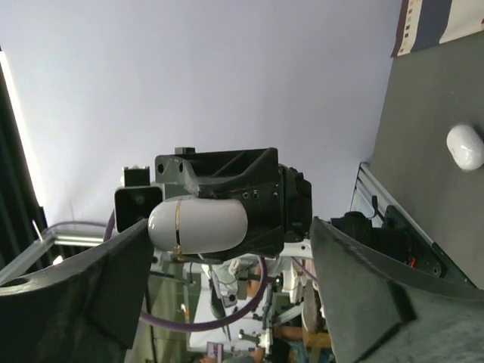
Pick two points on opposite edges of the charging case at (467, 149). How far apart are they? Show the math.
Actual size ≈ 6.4 cm
Edge pixels: (456, 126), (477, 168)
Apparent size = √((477 - 456)² + (168 - 126)²) = 47 px
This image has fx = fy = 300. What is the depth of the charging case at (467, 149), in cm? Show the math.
Distance = focal length · actual size / apparent size = 300 · 6.4 / 47 = 40.9 cm
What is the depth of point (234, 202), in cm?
13.3
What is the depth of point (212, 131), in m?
0.774
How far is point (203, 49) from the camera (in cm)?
69.2
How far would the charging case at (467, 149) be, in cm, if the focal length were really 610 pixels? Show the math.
Distance = focal length · actual size / apparent size = 610 · 6.4 / 47 = 83.1 cm
